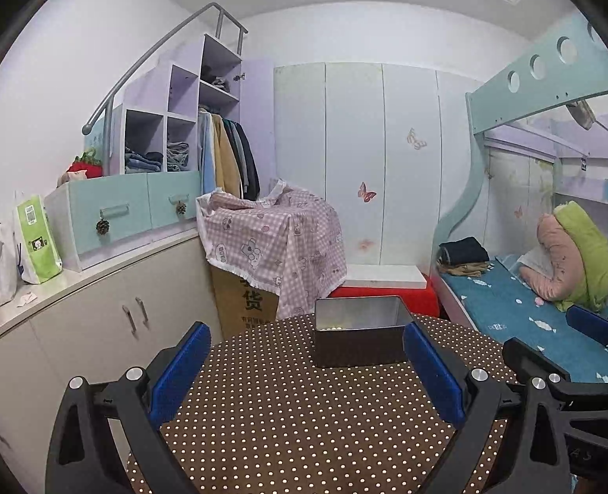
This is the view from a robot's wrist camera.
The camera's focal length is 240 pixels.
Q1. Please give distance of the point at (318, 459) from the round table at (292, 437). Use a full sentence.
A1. From the point at (318, 459) to the round table at (292, 437) it is 41 millimetres.

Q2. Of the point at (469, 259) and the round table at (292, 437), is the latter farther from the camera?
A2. Nope

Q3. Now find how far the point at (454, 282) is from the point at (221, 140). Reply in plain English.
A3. Straight-line distance, the point at (221, 140) to the point at (454, 282): 1548 millimetres.

